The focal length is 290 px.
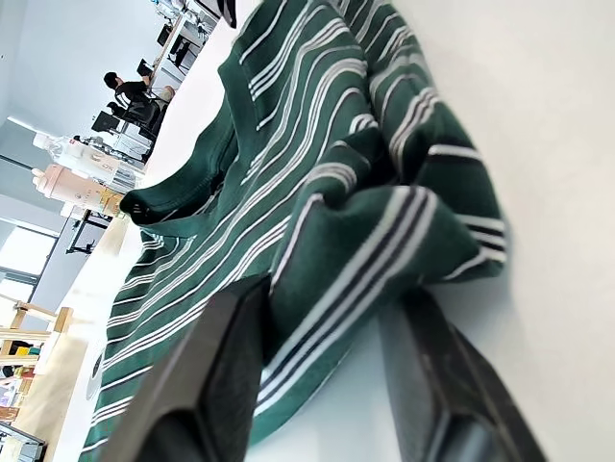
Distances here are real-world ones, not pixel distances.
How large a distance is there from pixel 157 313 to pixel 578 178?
0.24 m

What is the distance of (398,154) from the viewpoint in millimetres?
88

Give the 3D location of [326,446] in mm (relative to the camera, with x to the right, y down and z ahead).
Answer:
(4, 66, 98)

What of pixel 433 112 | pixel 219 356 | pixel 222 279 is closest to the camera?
pixel 219 356

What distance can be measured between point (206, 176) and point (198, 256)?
0.09 metres

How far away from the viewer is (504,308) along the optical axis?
8.3 centimetres

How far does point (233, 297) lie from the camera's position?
7.3cm

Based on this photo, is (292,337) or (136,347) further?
(136,347)

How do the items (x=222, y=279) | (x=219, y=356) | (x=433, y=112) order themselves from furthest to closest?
(x=222, y=279) → (x=433, y=112) → (x=219, y=356)

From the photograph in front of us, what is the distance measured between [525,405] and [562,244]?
0.146 feet

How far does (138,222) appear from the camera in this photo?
0.28 metres

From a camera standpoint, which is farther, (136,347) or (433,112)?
(136,347)

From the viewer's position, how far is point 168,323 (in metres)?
0.18

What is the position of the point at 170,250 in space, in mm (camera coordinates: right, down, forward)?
(-135, 0, 273)

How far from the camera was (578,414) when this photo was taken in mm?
69

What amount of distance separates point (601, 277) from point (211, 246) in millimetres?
195

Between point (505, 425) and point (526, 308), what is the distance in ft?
0.14

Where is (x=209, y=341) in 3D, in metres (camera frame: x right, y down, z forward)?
(-0.023, 0.020, 0.063)

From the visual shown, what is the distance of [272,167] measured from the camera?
17.9 centimetres

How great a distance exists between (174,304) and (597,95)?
231 millimetres

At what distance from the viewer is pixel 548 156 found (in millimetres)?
90

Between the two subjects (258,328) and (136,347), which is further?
(136,347)

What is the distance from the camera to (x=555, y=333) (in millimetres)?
76
